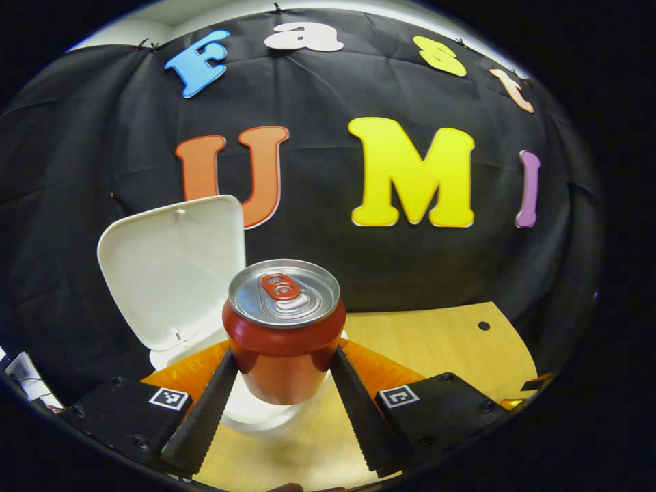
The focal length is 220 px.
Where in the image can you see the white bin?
(255, 410)

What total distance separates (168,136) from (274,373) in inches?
27.08

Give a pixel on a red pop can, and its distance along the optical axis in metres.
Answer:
[284,335], 0.086 metres

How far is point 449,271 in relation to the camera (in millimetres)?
560

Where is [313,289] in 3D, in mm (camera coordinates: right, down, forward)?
(-7, 24, 106)

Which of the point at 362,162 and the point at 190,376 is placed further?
the point at 362,162

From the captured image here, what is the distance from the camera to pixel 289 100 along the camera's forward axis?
1.386ft

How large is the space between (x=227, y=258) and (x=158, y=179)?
465 millimetres

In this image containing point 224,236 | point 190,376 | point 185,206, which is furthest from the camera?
point 224,236

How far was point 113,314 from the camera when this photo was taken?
44.2 centimetres

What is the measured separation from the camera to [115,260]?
11.6 cm

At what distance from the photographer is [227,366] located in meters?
0.095

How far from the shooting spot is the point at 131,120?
0.370 meters

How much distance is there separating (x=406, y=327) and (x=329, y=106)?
710 mm

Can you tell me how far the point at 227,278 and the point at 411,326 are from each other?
1.856 ft

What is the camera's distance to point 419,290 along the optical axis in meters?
0.591

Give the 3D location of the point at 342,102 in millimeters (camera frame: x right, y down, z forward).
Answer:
(55, -387, 417)

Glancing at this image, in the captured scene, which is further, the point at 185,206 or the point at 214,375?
the point at 185,206

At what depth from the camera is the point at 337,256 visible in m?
0.540
